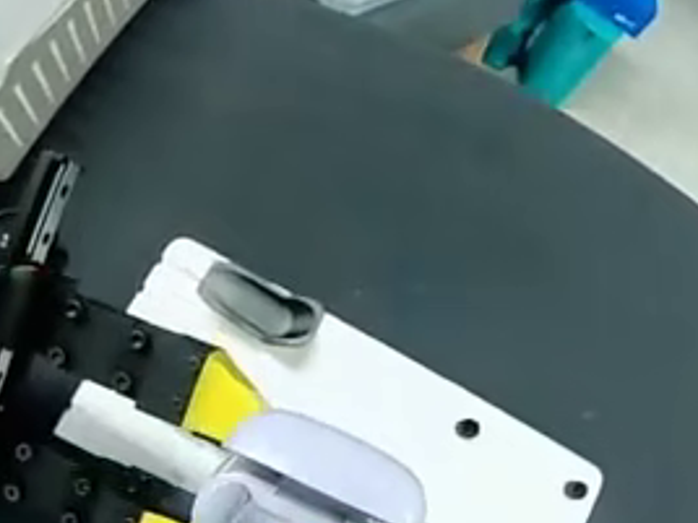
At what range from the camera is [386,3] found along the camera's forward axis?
0.59 m

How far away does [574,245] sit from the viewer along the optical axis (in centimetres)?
35.4

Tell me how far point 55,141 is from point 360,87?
0.719 ft

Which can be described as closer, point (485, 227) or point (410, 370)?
point (410, 370)

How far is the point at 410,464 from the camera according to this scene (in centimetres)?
28.3

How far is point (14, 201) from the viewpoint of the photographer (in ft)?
1.06

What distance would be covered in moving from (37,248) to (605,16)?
1300 mm

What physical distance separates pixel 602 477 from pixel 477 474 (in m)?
0.09

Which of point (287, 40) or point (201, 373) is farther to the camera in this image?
point (287, 40)

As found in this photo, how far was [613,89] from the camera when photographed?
1457mm

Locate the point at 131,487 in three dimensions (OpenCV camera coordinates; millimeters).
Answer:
(-58, 62, 131)

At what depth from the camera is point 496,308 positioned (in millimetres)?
331

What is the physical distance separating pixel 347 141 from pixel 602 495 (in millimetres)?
280

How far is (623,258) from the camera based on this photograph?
0.36 metres

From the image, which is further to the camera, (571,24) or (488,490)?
(571,24)

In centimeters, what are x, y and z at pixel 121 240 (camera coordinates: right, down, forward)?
(-14.0, -1.5, 32.0)

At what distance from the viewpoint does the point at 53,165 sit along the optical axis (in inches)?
5.36

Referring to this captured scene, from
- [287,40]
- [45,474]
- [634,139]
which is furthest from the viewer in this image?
[634,139]

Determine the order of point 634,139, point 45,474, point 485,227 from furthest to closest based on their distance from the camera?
point 634,139
point 485,227
point 45,474

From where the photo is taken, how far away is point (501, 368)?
1.042ft

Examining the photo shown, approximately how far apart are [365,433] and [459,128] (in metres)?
0.22

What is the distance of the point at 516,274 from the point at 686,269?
153mm

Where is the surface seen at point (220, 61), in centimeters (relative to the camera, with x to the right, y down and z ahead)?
(-8.8, -15.0, 37.9)
